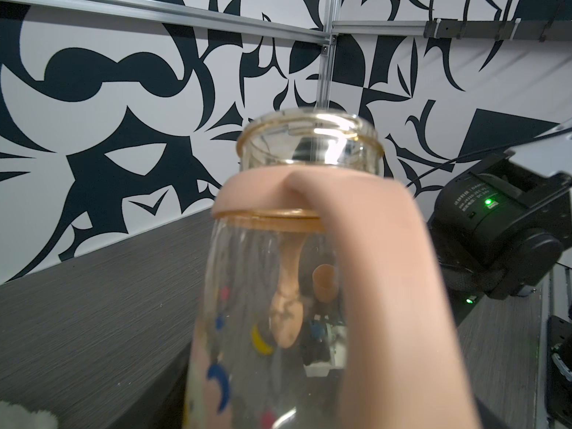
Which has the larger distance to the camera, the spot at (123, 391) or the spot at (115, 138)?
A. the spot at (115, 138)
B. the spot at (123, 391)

A.

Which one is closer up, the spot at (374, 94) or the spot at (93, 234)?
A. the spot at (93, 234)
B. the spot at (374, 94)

A.

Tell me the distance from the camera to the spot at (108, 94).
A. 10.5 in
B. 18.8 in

B.

